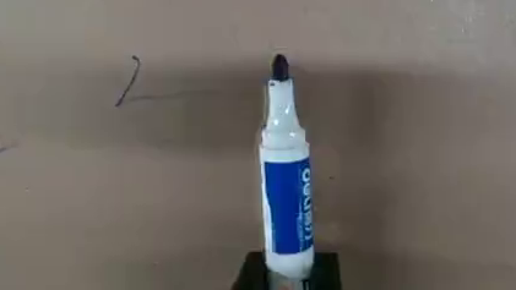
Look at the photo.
How much length does the marker at (286, 173) have? A rough figure will do. Reply in plain English. End to end, the marker at (286, 173) spans about 65 mm.
Do you know how wide the marker at (286, 173) is? A rough figure will do. Reply in plain English. Edge to edge, the marker at (286, 173) spans 14 mm.
Let me know the depth of the marker at (286, 173). A rough figure will do. Reply in plain English. The estimated depth of the marker at (286, 173) from the camera is 133 mm.
